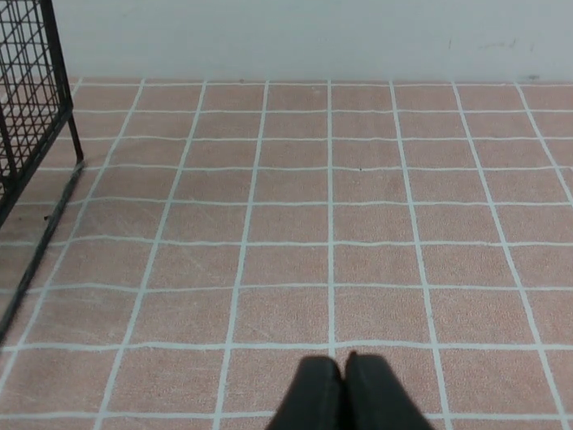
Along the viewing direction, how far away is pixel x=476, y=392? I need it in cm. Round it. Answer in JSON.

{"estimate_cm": 37}

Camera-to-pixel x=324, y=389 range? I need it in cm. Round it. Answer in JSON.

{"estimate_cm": 10}

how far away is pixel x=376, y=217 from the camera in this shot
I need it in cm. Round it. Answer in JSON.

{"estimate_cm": 49}

